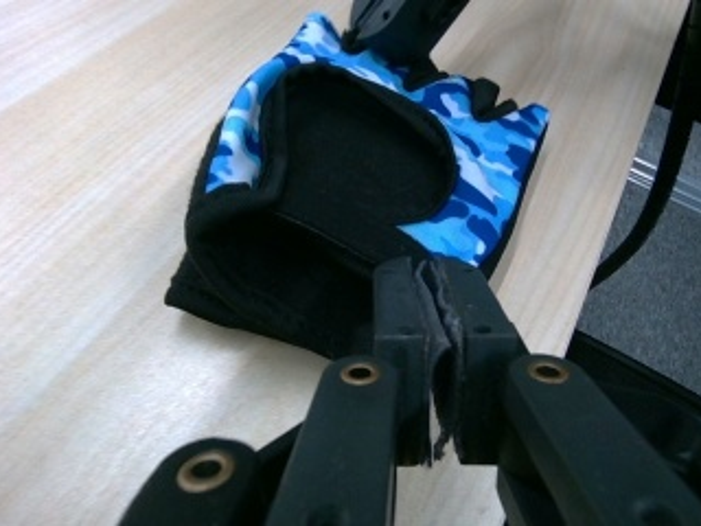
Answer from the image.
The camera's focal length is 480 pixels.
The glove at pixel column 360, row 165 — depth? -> around 13.0 centimeters
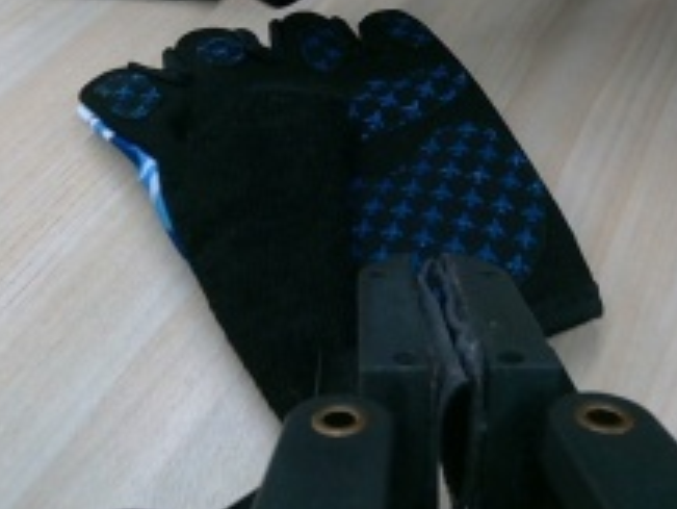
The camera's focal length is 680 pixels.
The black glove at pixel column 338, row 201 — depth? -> around 14.4 centimeters
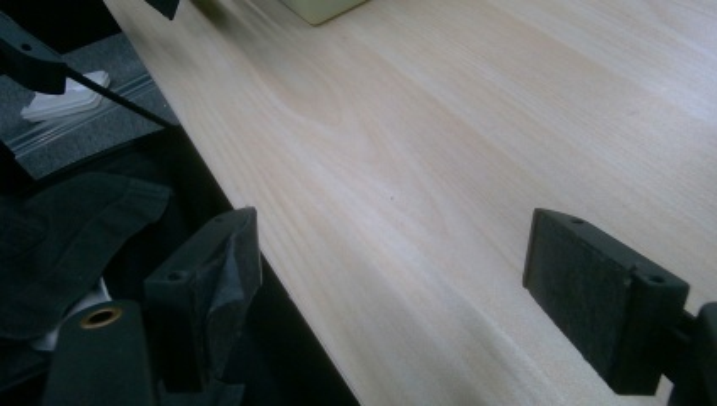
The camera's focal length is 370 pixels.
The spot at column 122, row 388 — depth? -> around 4.8 centimeters
